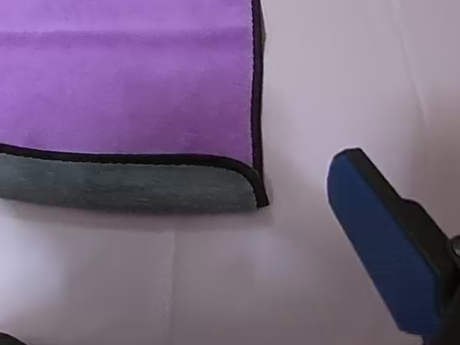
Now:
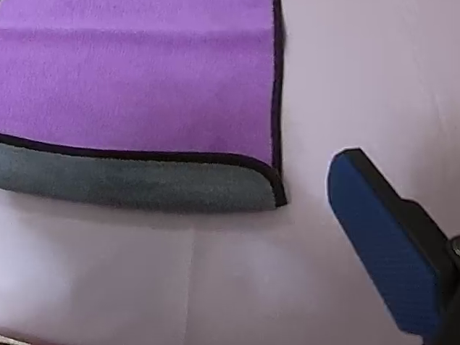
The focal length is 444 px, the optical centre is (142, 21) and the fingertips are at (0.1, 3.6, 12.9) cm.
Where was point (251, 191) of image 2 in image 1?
[231, 192]
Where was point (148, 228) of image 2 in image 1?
[128, 231]
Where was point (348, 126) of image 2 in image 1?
[333, 121]
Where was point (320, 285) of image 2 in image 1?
[306, 285]
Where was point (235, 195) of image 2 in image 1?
[215, 196]
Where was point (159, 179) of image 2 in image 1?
[137, 182]
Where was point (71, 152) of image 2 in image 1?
[50, 156]
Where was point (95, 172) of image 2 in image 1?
[74, 175]
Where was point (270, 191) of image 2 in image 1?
[251, 192]
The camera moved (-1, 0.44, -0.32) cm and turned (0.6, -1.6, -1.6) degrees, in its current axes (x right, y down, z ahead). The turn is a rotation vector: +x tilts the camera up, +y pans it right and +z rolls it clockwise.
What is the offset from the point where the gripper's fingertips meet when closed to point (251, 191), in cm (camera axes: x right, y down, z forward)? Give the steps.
Match in image 1: (231, 192)
Lens distortion: too large to triangulate
Estimated depth ≈ 28.8 cm
Right of the camera ≈ 7.7 cm
Down from the camera ≈ 12.0 cm
Offset = (right, down, depth) − fingertips = (7.7, 12.0, 28.8) − (0.1, 3.6, 12.9) = (7.6, 8.4, 15.9) cm
Would the fingertips close on that exact spot? no
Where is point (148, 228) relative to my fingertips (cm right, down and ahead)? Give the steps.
Match in image 1: (128, 231)
Lens distortion: too large to triangulate
Estimated depth ≈ 29.9 cm
Right of the camera ≈ 0.5 cm
Down from the camera ≈ 15.1 cm
Offset = (right, down, depth) − fingertips = (0.5, 15.1, 29.9) − (0.1, 3.6, 12.9) = (0.4, 11.5, 17.0) cm
Would the fingertips close on that exact spot? no
